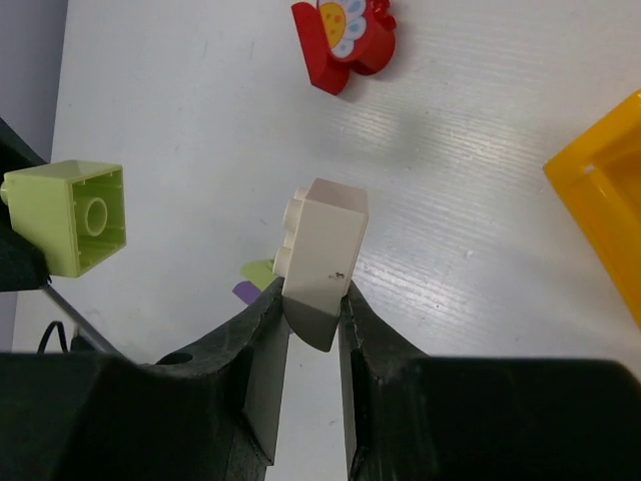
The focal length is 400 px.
Q1. Which is nearer to us in this shot, point column 396, row 73 or point column 232, row 53?
A1. point column 396, row 73

Q2. Which is nearer to us in this shot, point column 229, row 148 or point column 494, row 68?
A2. point column 494, row 68

Q3. What is the range offset of point column 208, row 80 behind point column 411, row 128?
A3. approximately 11.0 centimeters

Q4. Tell me the distance between point column 594, row 145 and point column 494, row 68.
A4. approximately 9.6 centimeters

Q5. Can you tell how far point column 594, row 145 is from the camera?
A5. approximately 16.5 centimeters

